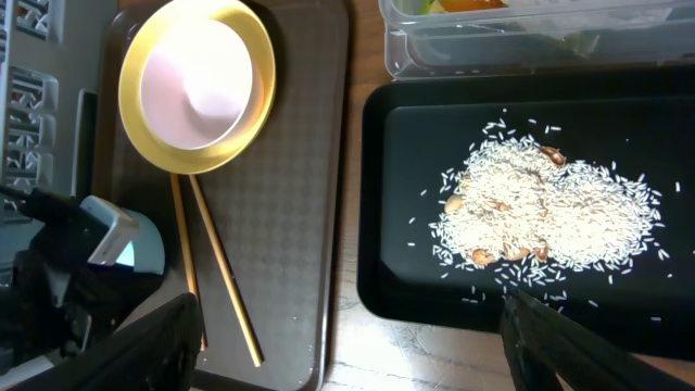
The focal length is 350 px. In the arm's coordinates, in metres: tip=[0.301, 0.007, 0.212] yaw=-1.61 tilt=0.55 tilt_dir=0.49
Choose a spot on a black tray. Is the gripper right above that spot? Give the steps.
Black tray: at (623, 112)
Where the gripper would land: (420, 245)
Offset right in the image ≈ 0.150 m
Offset up in the image ≈ 0.105 m
Image right, in the arm's axes = (cos(yaw), sin(yaw)) = (cos(-1.61), sin(-1.61)) = (-0.039, -0.999)
Image up, in the arm's axes = (-sin(yaw), cos(yaw)) = (0.999, -0.039)
Move = offset right × image right + offset up × image up = 0.150 × (-0.039, -0.999) + 0.105 × (0.999, -0.039) = (0.099, -0.154) m
New position = tip + move = (0.301, 0.007) + (0.099, -0.154) = (0.400, -0.147) m
Distance to move = √(0.099² + (-0.154)²) = 0.183 m
Lined up (within 0.02 m)? 0.183 ≥ 0.02, so no
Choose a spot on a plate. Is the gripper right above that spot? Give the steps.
Plate: at (185, 162)
Where the gripper would land: (420, 245)
Offset right in the image ≈ -0.235 m
Offset up in the image ≈ 0.077 m
Image right, in the arm's axes = (cos(yaw), sin(yaw)) = (cos(-1.61), sin(-1.61)) = (-0.039, -0.999)
Image up, in the arm's axes = (-sin(yaw), cos(yaw)) = (0.999, -0.039)
Move = offset right × image right + offset up × image up = -0.235 × (-0.039, -0.999) + 0.077 × (0.999, -0.039) = (0.086, 0.232) m
New position = tip + move = (0.301, 0.007) + (0.086, 0.232) = (0.387, 0.239) m
Distance to move = √(0.086² + 0.232²) = 0.247 m
Lined up (within 0.02 m)? 0.247 ≥ 0.02, so no
